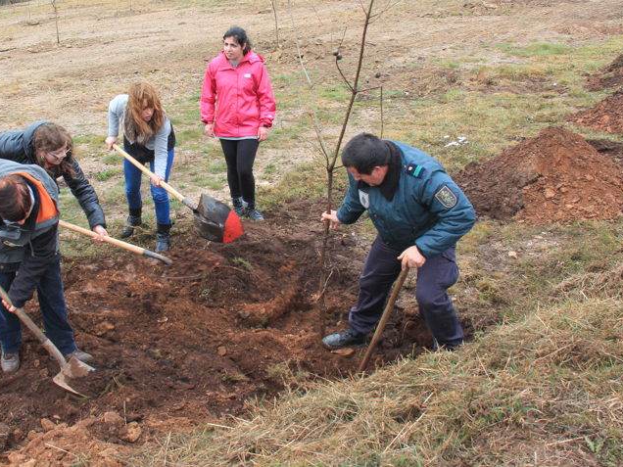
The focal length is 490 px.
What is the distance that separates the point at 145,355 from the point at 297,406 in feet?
4.30

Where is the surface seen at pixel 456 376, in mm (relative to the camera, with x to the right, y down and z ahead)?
(739, 728, 2518)

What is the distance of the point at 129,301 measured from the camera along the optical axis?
12.9 feet

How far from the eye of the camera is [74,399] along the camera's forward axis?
2.95m

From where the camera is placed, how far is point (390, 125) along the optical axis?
8653 millimetres

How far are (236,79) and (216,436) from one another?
133 inches

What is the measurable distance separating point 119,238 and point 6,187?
2585mm

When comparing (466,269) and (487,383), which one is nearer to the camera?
(487,383)

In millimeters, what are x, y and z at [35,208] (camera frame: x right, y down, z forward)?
(-1487, -137, 2570)

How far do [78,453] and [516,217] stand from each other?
462 centimetres

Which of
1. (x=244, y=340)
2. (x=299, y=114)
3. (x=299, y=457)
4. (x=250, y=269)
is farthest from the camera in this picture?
(x=299, y=114)

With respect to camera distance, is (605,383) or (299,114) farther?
(299,114)

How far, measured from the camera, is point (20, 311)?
2783mm

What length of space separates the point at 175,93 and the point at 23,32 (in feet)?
41.6

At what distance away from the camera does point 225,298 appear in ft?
13.4

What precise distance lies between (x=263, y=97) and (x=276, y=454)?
3.54 meters

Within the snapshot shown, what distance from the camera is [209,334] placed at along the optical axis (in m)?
3.70

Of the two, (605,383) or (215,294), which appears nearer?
(605,383)

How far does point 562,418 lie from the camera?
84.7 inches

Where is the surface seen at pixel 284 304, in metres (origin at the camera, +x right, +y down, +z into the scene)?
(-0.23, 0.60, 4.09)

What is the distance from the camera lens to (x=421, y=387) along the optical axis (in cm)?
251

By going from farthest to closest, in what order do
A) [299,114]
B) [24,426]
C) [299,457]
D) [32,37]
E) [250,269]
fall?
1. [32,37]
2. [299,114]
3. [250,269]
4. [24,426]
5. [299,457]

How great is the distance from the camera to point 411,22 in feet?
60.0
